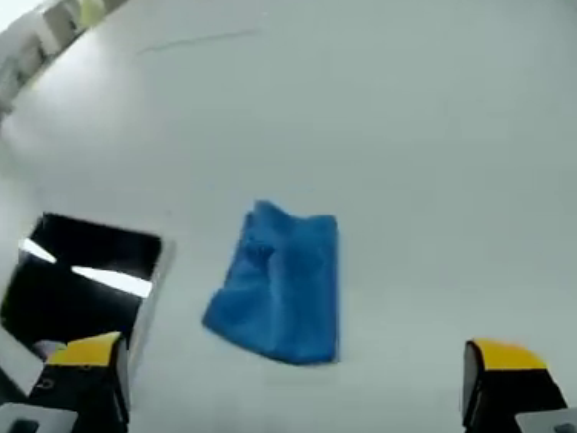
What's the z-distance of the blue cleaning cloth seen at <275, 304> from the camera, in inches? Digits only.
8.3
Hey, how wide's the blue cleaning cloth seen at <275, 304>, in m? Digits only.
0.081
